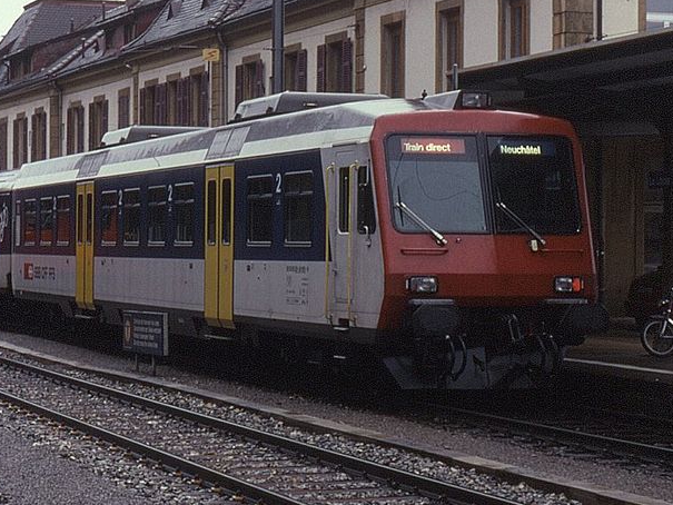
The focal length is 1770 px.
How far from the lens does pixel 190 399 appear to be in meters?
19.6

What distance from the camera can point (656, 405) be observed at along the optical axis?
61.4 feet

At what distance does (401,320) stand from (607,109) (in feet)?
24.6

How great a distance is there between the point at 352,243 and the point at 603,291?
15471mm

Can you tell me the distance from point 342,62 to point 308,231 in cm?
2324

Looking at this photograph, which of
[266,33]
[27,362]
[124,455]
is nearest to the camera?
[124,455]

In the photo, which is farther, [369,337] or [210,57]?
[210,57]

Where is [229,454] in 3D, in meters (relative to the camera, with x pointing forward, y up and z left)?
(14.76, -1.68, 0.89)

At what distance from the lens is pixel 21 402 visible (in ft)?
61.6

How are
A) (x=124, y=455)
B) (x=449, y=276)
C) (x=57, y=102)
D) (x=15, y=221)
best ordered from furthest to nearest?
1. (x=57, y=102)
2. (x=15, y=221)
3. (x=449, y=276)
4. (x=124, y=455)

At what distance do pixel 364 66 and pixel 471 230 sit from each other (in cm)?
2255

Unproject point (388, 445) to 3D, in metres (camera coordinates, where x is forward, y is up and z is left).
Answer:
(14.93, -1.63, -0.44)

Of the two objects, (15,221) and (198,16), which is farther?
(198,16)

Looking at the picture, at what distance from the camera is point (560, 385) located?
66.9 ft

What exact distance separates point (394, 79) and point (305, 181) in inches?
788

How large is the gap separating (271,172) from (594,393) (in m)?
4.41

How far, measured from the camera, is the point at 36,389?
20.9 meters

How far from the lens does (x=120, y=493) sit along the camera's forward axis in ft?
41.4

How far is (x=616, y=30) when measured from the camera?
32.5m

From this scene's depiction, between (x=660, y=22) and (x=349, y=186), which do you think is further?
(x=660, y=22)

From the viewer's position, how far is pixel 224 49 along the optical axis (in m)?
48.8

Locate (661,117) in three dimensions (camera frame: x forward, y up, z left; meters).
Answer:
(23.83, 1.82, -4.38)

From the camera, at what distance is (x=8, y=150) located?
2809 inches
